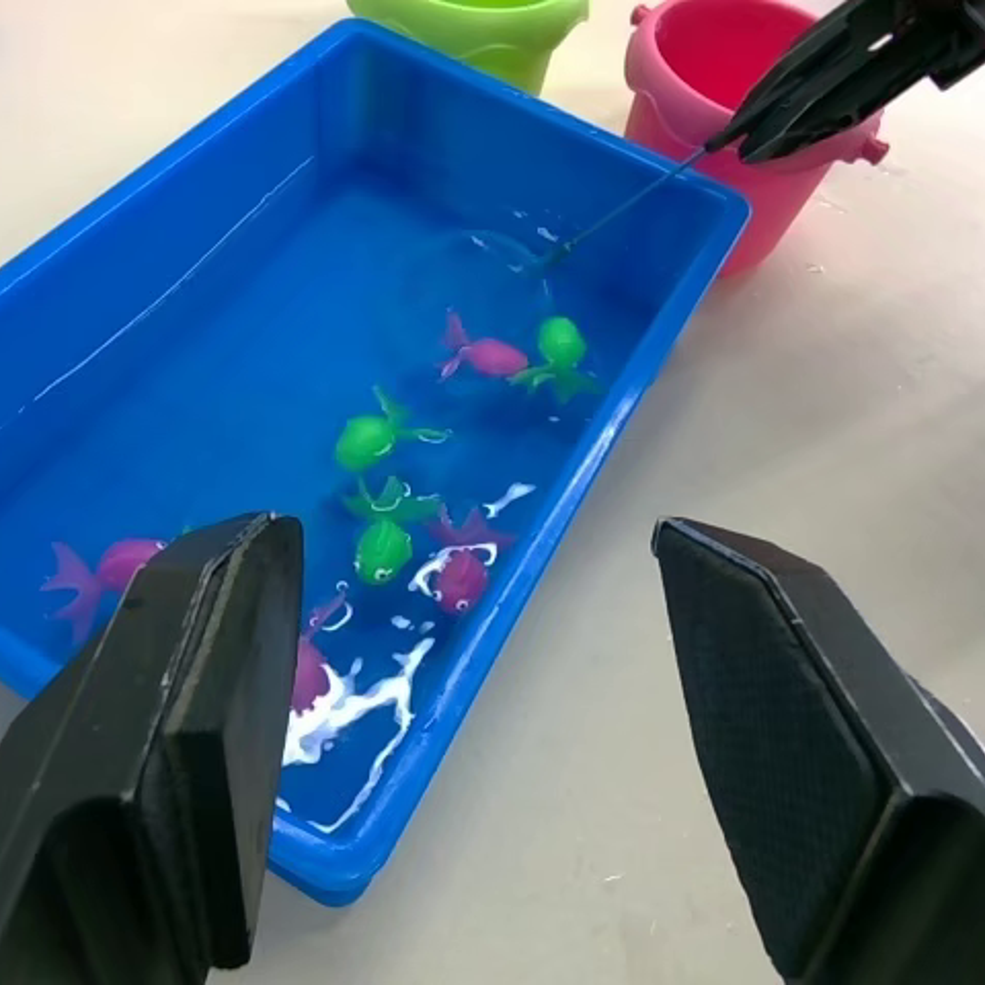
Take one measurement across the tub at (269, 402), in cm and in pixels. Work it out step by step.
Physical size ≈ 18.3 cm
Endpoints: (14, 259), (549, 559)
Apparent size = sqrt((549 - 14)^2 + (559 - 259)^2) = 613 px
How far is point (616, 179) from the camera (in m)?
0.320
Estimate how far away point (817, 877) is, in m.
0.063
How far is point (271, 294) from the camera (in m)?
0.331
